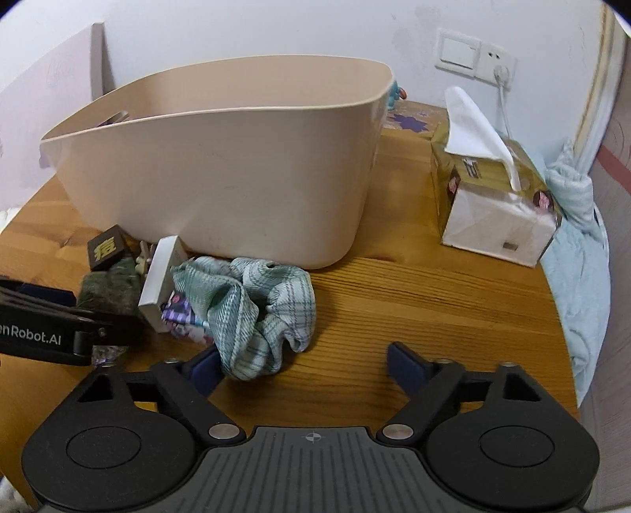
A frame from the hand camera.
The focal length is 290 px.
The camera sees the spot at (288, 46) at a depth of 0.45 metres.
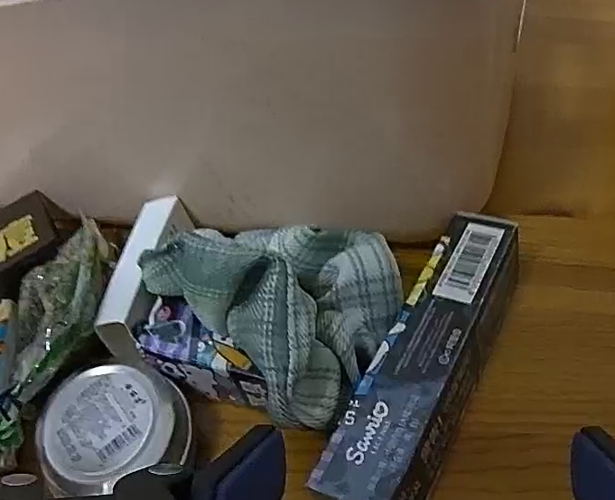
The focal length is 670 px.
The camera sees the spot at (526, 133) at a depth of 0.29 metres.
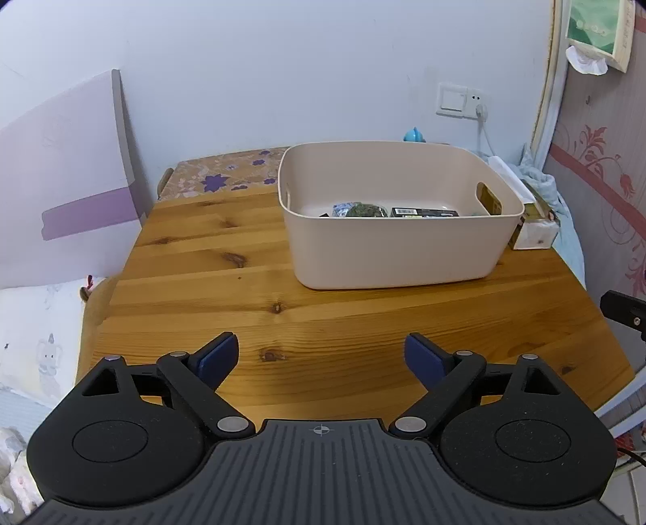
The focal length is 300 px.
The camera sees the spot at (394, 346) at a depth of 0.31 metres.
